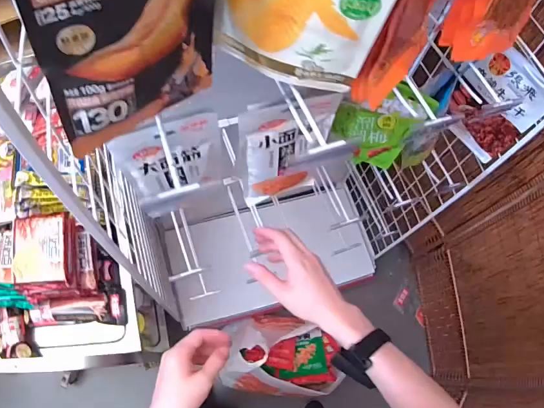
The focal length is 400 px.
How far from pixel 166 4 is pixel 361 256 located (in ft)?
4.211

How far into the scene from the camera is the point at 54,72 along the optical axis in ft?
0.834

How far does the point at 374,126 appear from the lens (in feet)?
1.798

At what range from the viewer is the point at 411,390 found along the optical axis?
37.6cm

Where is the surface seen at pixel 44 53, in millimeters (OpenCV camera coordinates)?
(-157, -105, 227)

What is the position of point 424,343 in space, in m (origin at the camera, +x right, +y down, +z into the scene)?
(0.634, 0.577, 1.486)

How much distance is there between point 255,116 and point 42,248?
47.8 centimetres

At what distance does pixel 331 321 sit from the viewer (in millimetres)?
446

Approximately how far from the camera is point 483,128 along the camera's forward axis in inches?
27.09

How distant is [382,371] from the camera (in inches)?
16.01

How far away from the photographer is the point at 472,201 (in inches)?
44.50

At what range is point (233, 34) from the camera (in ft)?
1.208

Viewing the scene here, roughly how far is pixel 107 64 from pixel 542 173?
986 mm

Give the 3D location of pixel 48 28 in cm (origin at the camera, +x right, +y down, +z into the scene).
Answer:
(-14.7, -11.6, 21.3)

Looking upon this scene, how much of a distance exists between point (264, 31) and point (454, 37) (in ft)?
0.748

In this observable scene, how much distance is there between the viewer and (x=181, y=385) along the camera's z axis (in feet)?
1.330
